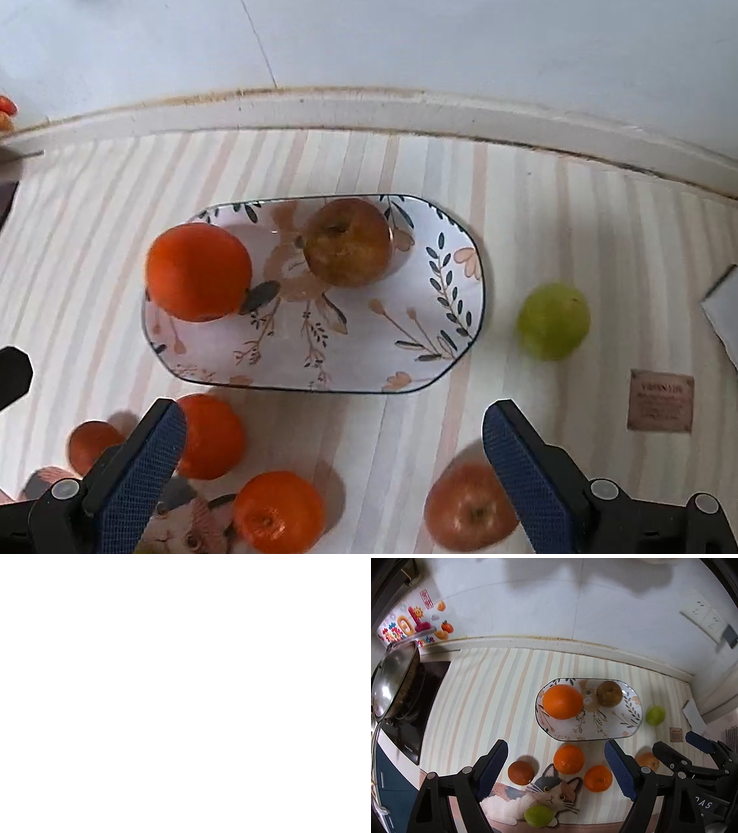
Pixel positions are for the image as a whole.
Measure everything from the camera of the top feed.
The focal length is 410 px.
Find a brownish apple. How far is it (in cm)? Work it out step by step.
Position in the image: (347, 243)
Endpoints: (303, 243), (393, 243)
Size in the image = 393 - 303 = 90 px
Real size ~ 6.3 cm
Depth = focal length * real size / size in the image = 410 * 6.3 / 90 = 28.7 cm
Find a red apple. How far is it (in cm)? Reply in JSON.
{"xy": [468, 508], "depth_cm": 20.0}
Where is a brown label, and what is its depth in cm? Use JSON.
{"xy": [661, 401], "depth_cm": 24.3}
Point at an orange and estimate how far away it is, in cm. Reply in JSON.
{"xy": [278, 513], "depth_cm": 23.1}
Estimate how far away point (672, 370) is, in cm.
24.9
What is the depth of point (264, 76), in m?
0.357
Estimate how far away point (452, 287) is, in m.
0.299
